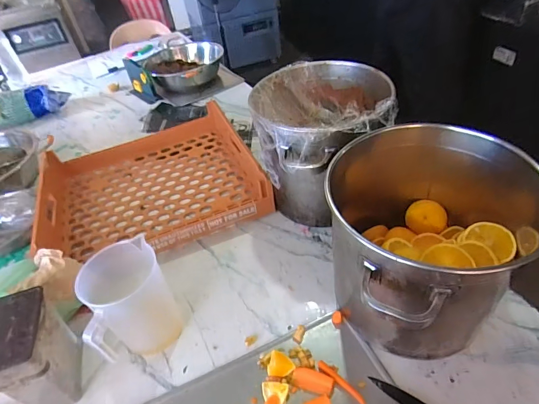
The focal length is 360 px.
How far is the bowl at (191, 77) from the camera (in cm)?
156.1
